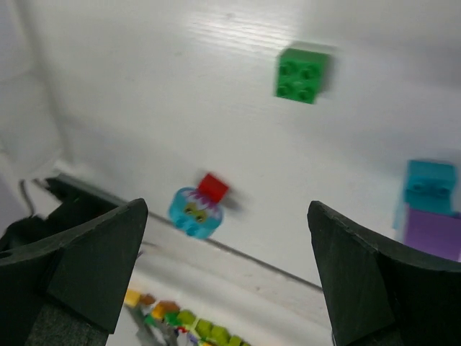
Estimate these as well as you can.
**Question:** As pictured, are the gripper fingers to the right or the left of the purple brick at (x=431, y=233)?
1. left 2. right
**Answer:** 1

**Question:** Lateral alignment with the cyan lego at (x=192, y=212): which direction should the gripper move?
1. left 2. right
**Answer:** 1

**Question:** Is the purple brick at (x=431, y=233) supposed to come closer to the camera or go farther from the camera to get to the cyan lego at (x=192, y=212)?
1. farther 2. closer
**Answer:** 1

